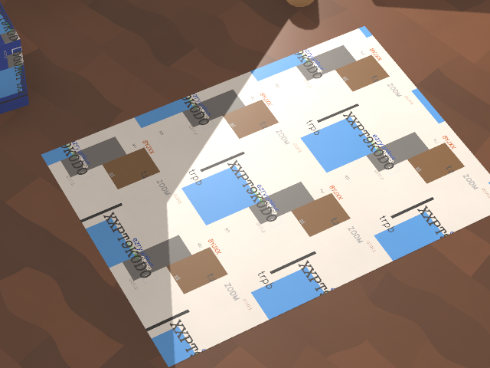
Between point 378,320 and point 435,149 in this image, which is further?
point 435,149

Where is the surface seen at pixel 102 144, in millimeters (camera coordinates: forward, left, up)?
(1001, 111, 31)

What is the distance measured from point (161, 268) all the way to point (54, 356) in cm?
10.2

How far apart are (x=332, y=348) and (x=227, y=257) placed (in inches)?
4.13

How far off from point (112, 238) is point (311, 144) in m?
0.177

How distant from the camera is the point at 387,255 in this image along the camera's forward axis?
0.950 metres

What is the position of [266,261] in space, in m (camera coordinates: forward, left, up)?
(0.942, -0.016, -0.057)

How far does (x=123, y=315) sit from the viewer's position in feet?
2.985

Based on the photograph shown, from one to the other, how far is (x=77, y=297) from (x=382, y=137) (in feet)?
0.901

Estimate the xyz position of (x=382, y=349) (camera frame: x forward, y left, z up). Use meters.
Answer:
(0.902, -0.096, -0.116)

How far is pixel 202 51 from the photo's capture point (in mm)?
1065

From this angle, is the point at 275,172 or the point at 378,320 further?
the point at 275,172

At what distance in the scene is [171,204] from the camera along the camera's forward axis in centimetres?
97.0

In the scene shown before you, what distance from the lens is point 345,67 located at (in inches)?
41.80

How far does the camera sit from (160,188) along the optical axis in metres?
0.978

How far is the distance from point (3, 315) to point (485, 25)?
1.566 ft

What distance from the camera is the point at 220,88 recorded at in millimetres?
1042

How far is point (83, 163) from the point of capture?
3.246ft

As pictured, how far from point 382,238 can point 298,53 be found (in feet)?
0.632

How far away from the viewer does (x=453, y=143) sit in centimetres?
101.8
